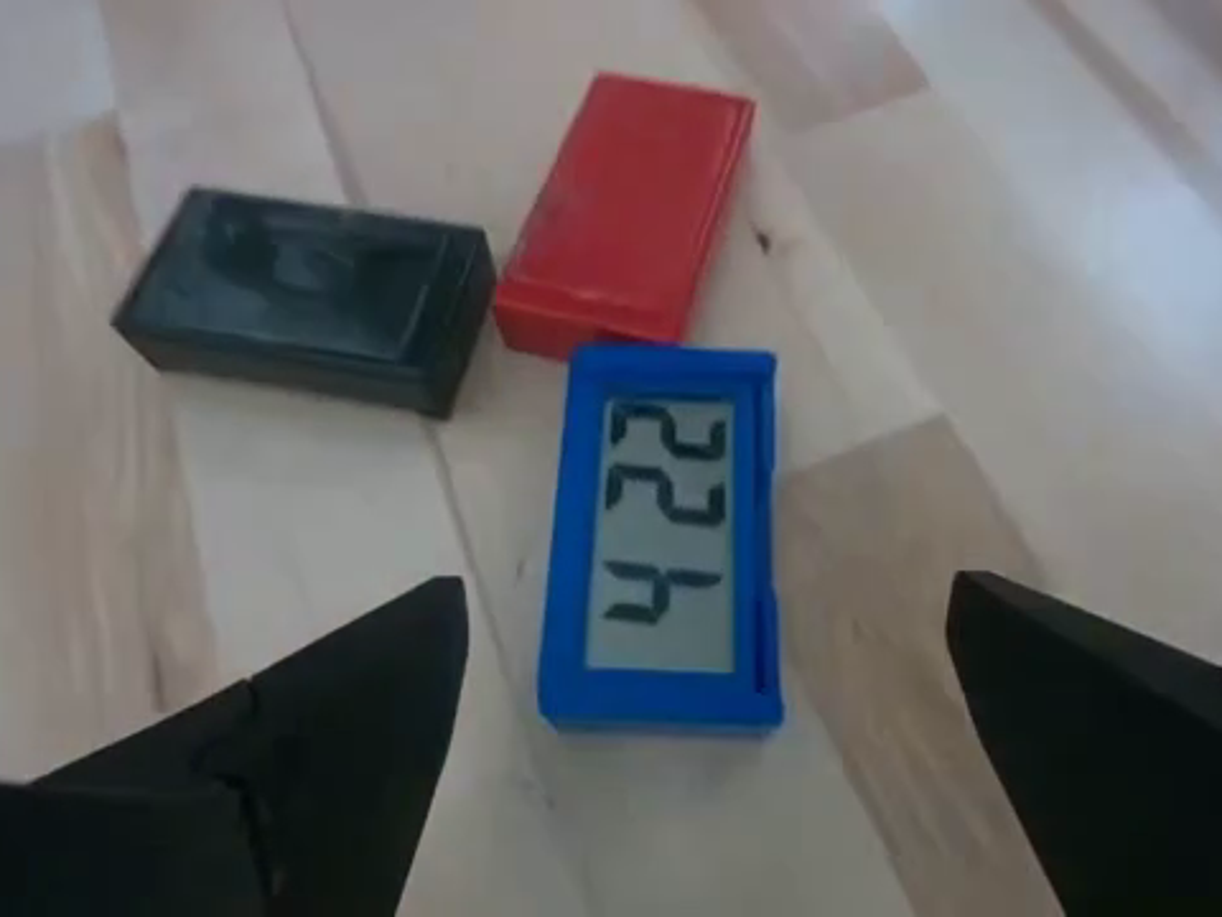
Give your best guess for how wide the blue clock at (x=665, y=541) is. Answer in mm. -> 35 mm
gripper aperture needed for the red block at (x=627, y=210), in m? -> 0.036 m
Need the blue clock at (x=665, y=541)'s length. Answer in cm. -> 6.3 cm
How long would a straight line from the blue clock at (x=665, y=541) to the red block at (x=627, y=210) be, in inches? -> 2.6 in
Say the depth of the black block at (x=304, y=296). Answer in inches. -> 5.9 in
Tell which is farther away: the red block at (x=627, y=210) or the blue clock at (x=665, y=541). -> the red block
